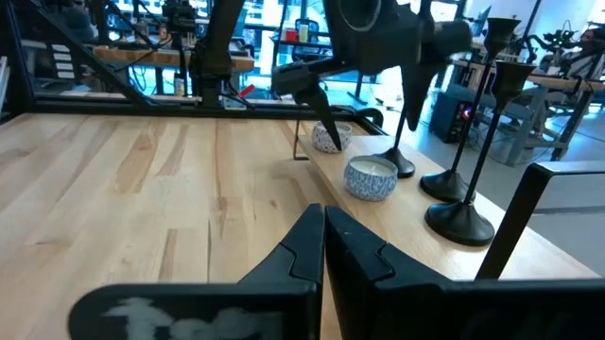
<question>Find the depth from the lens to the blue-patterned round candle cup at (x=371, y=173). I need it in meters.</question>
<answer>Maybe 0.366 meters.</answer>
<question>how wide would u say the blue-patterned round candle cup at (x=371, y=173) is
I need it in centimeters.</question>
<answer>Approximately 5.8 centimeters.</answer>
